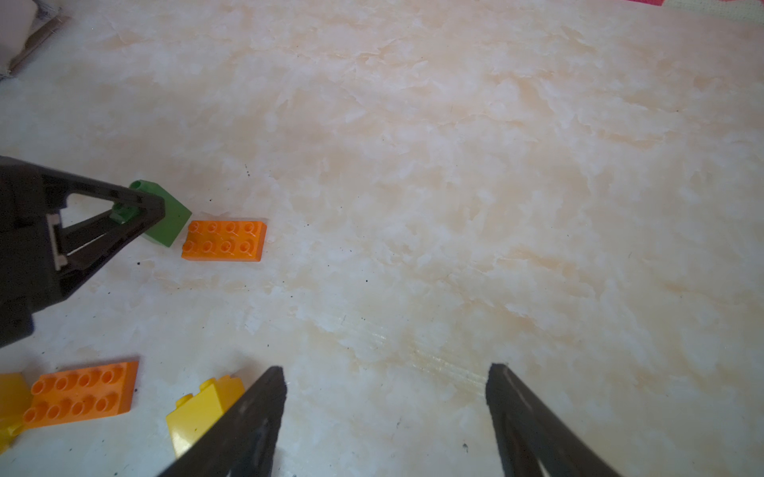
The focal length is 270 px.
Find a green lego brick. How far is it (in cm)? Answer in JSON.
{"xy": [163, 234], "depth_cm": 20.1}
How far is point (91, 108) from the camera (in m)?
0.30
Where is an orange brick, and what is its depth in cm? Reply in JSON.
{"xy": [219, 241], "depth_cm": 22.7}
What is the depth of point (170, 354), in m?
0.21
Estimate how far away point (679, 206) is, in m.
0.23
